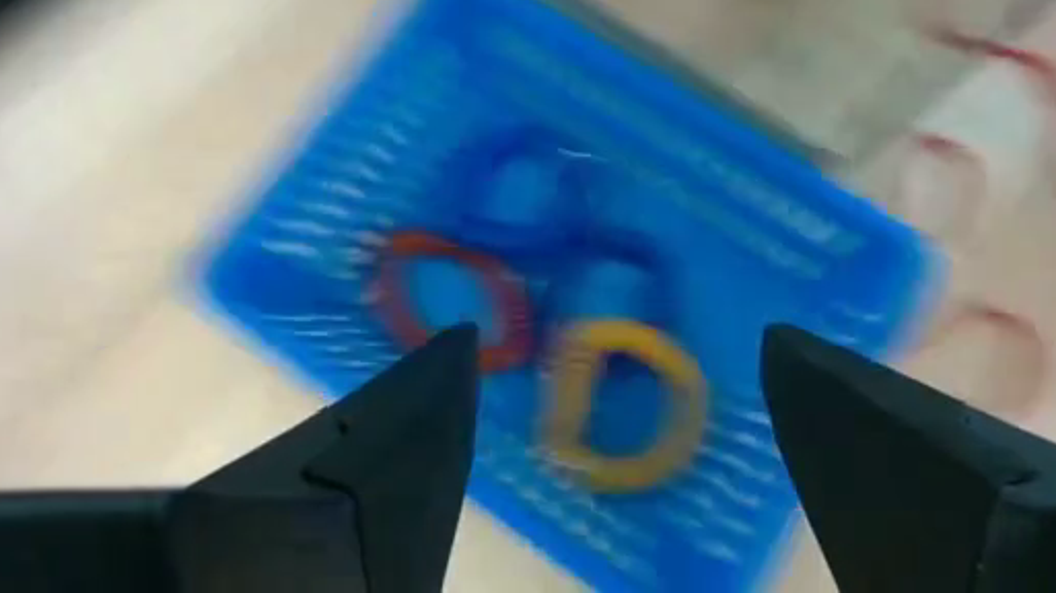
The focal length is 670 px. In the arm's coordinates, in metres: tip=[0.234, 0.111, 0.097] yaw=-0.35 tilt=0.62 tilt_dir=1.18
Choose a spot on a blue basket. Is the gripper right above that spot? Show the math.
Blue basket: at (779, 250)
Spot straight below the gripper: (588, 375)
Gap right in the picture ≈ 0.058 m
Gap up in the picture ≈ 0.036 m
Picture right, in the arm's axes = (cos(yaw), sin(yaw)) = (cos(-0.35), sin(-0.35)) = (0.939, -0.343)
Picture up, in the arm's axes = (-sin(yaw), cos(yaw)) = (0.343, 0.939)
Move = gap right * picture right + gap up * picture up = 0.058 * (0.939, -0.343) + 0.036 * (0.343, 0.939) = (0.067, 0.014) m
Target = tip + move = (0.234, 0.111) + (0.067, 0.014) = (0.301, 0.125) m
Distance to move = sqrt(0.067^2 + 0.014^2) = 0.068 m
Lined up (within 0.02 m)? 0.068 >= 0.02, so no
